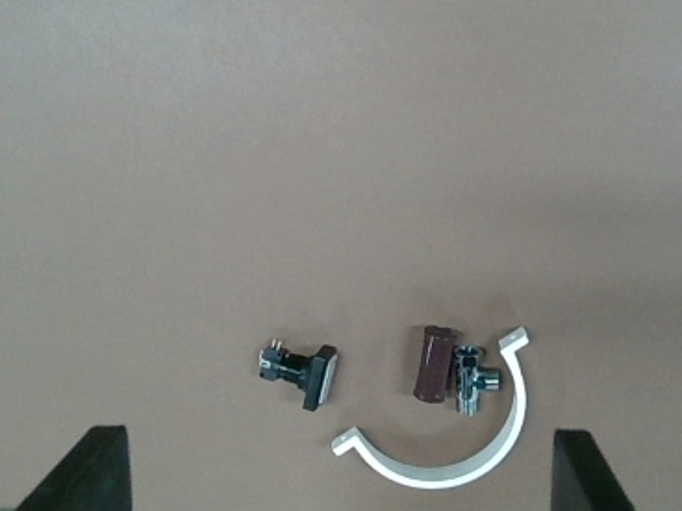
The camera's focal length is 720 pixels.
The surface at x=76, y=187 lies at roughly 63.6cm from the camera.
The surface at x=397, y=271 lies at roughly 63.1cm from the camera.
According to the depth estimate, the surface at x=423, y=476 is 65.8cm from the camera.
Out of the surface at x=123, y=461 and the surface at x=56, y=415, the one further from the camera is the surface at x=56, y=415.
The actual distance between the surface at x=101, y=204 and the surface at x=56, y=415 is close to 20.2cm.
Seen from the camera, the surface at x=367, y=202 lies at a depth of 61.9cm.
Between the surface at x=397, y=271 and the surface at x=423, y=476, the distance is 18.8cm.
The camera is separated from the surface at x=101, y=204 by 63.7cm.
